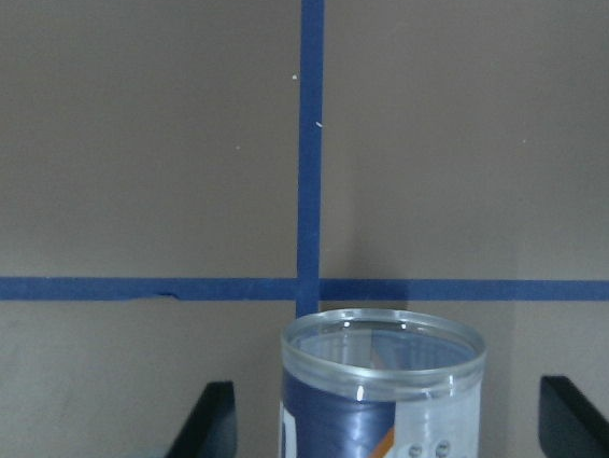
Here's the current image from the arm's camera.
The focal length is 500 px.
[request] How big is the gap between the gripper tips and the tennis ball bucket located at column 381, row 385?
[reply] Estimated at 0.4 in.
